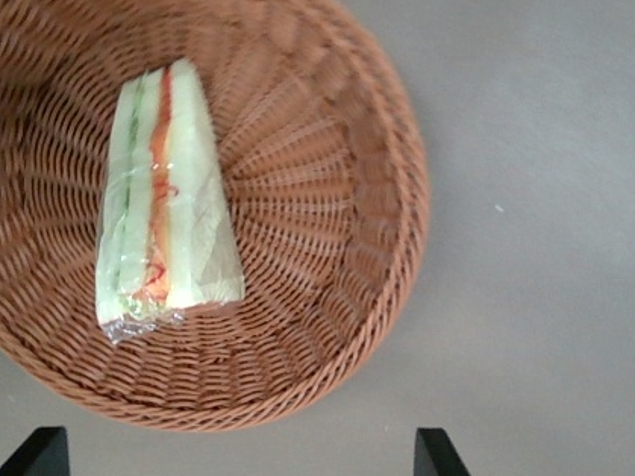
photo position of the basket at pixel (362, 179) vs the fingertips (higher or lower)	higher
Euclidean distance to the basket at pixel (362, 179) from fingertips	9 inches
